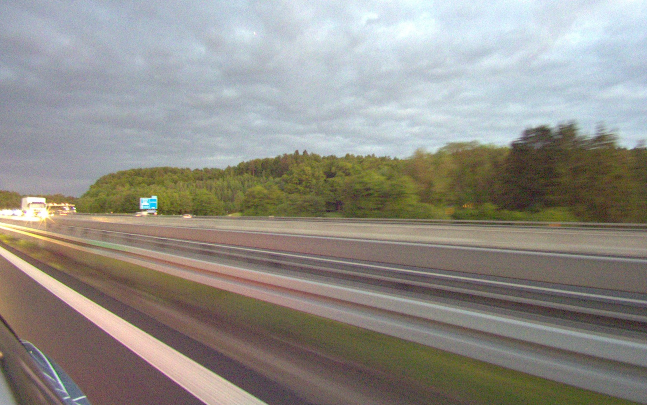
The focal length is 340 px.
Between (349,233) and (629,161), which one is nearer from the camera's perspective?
(349,233)

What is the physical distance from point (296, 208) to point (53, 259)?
221 feet

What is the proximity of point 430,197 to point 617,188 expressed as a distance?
1221 inches

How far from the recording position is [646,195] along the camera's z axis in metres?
61.5

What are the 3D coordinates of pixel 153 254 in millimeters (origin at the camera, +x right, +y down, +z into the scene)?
(-6970, 2192, 14201)

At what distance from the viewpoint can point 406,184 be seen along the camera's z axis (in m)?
58.0

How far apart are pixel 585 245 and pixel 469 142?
231 ft

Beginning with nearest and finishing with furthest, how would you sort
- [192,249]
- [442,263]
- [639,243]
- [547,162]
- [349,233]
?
1. [192,249]
2. [442,263]
3. [639,243]
4. [349,233]
5. [547,162]

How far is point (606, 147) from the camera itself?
5874 cm

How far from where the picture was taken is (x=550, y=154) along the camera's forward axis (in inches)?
2523

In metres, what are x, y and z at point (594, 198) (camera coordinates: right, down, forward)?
(46.73, -0.41, 56.81)

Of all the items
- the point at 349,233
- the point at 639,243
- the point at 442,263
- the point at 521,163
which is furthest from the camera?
the point at 521,163

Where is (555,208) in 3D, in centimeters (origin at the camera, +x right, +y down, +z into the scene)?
(4227, 117, 5999)

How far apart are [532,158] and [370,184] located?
110 feet

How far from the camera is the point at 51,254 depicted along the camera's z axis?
11.8 metres

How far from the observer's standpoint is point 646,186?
199 ft

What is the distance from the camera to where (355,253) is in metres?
14.7

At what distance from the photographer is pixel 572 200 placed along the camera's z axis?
59.6 metres

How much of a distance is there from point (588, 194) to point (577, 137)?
34.4 feet

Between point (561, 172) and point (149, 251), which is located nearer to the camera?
point (149, 251)

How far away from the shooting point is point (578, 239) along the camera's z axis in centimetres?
1447

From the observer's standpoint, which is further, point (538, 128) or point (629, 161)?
point (538, 128)

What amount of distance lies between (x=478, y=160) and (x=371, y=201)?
29056mm
